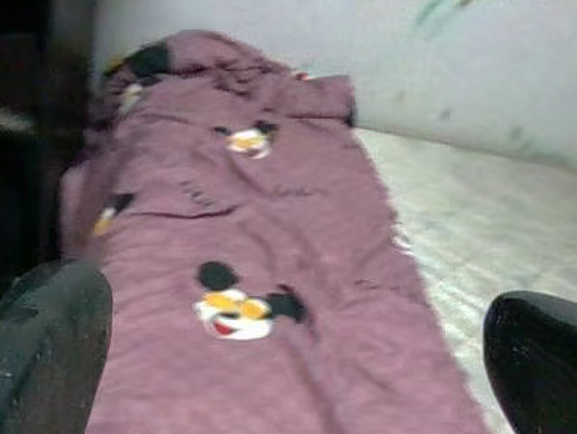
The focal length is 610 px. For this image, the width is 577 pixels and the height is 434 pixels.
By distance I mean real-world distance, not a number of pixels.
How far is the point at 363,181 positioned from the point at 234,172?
0.23 meters

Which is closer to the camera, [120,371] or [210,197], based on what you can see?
[120,371]

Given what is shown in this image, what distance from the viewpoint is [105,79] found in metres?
1.23

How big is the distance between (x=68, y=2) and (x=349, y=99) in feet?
1.84

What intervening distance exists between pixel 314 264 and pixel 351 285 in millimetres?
57

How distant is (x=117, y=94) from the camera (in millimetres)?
1200

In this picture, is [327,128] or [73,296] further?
[327,128]

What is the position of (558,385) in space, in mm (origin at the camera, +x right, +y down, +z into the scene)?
(36, 23, 81)

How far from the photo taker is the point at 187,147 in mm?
966

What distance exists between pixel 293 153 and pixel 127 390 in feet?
2.00

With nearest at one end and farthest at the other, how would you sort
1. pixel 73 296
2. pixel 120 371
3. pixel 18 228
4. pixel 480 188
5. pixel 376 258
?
pixel 73 296 → pixel 120 371 → pixel 376 258 → pixel 18 228 → pixel 480 188

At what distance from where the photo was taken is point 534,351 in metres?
0.09

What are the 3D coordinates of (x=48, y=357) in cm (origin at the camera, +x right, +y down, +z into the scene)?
(-2.9, 1.7, 7.0)

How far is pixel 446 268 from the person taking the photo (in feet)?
3.00

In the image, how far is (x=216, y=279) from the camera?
71.7cm

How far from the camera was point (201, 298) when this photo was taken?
67.6 centimetres

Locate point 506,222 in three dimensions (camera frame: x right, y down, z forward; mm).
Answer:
(401, 12, 1129)

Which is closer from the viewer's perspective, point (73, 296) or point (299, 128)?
point (73, 296)

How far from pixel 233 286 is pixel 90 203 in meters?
0.41

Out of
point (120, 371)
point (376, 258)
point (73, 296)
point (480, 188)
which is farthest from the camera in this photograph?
point (480, 188)

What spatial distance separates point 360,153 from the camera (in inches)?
44.94

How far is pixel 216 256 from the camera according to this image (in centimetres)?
75.8

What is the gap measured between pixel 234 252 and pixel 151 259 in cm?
11.0
